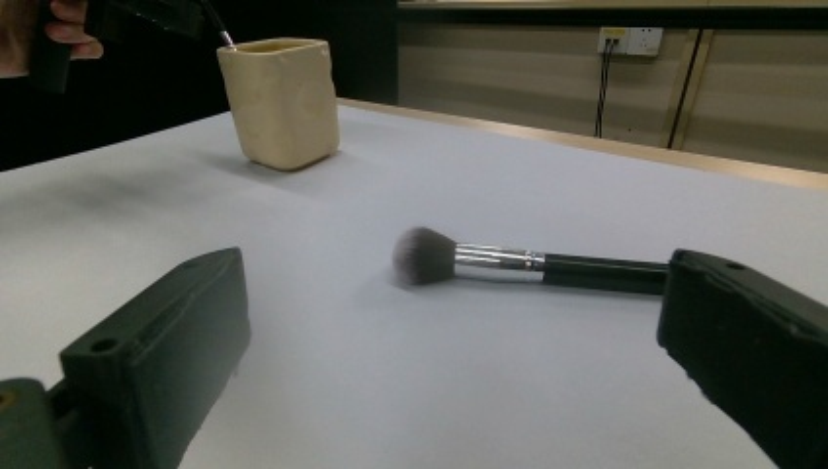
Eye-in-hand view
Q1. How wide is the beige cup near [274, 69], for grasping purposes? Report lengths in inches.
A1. ~3.8in

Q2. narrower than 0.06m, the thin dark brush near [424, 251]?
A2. Yep

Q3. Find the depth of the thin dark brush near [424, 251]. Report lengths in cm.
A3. ~24.1cm

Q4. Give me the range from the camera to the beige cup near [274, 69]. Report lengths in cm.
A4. ~35.5cm

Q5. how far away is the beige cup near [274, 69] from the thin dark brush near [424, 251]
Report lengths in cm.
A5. ~22.4cm

